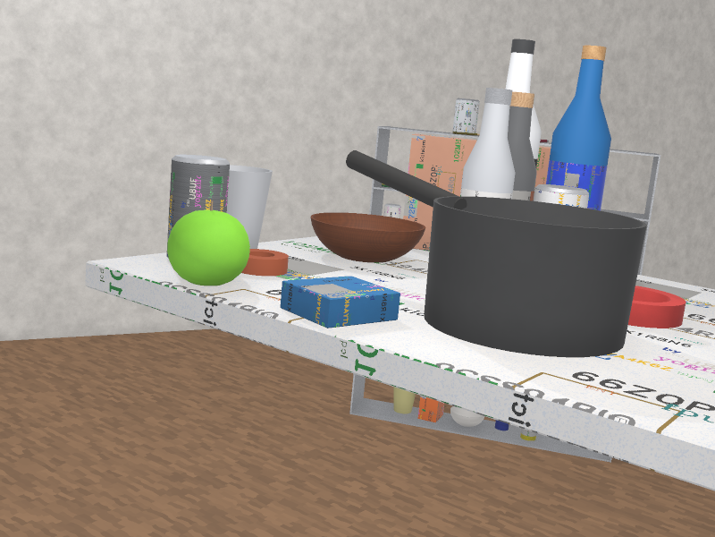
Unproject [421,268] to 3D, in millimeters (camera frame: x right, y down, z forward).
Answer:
(83, -1, 1087)

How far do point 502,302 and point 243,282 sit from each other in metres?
0.305

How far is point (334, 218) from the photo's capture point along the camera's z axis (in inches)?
45.98

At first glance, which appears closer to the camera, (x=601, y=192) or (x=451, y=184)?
(x=601, y=192)

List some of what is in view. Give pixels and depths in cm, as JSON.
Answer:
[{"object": "bowl", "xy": [366, 239], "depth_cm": 104.4}, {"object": "pot", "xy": [524, 269], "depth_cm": 72.0}]

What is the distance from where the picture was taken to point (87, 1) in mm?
3117

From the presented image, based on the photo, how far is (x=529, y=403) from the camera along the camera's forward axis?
632 mm

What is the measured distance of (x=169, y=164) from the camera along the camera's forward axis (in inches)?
134.04

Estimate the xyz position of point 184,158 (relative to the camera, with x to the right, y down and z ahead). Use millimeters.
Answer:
(-194, -123, 944)

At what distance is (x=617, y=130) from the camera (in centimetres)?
463.5

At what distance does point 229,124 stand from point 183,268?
2.745 meters

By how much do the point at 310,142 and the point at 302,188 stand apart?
203 millimetres

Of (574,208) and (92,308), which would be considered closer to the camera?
(574,208)

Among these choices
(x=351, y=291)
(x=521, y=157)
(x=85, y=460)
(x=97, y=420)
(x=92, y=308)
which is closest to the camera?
(x=351, y=291)

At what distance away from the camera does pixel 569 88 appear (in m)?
4.396

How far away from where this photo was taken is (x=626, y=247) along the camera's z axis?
0.736 meters

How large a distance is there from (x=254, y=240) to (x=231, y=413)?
69.52 inches

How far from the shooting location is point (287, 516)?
2.080 meters
